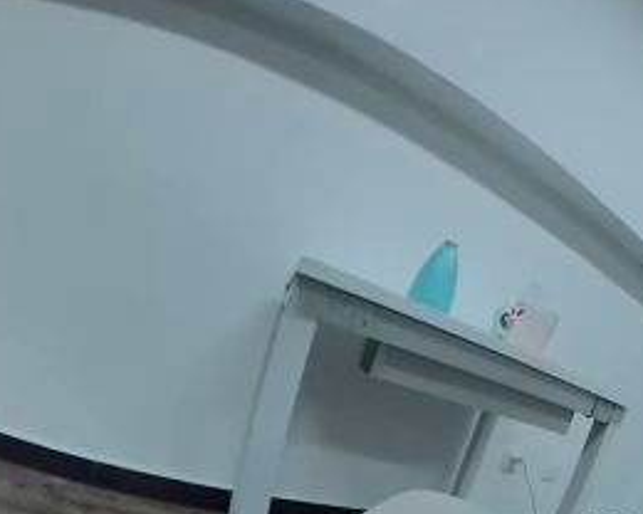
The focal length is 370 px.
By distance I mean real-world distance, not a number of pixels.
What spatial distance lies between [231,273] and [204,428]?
0.457 meters

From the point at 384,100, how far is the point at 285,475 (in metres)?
1.214

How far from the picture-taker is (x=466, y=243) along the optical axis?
1236mm

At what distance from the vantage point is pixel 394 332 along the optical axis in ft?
1.888

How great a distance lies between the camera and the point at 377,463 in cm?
110.1

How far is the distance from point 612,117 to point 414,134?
0.773 metres

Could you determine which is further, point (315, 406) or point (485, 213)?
point (485, 213)

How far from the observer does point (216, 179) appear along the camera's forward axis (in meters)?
1.181

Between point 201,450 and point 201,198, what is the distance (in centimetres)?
71.9

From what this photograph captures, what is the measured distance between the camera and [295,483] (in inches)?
42.49

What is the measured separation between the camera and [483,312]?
1.217 metres

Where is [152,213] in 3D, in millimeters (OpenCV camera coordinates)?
(-474, -136, 1155)

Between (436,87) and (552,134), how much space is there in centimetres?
41.3

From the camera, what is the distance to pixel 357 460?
1097 millimetres

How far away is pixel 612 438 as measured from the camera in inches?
24.19

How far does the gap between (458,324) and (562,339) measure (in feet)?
3.260

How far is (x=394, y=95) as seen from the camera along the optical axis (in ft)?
4.148

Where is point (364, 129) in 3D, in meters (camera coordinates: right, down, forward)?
(0.117, -0.396, 1.241)

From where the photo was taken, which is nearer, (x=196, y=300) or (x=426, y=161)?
(x=196, y=300)

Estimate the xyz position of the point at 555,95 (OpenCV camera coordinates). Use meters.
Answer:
(0.729, -0.622, 1.179)

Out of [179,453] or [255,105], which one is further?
[255,105]
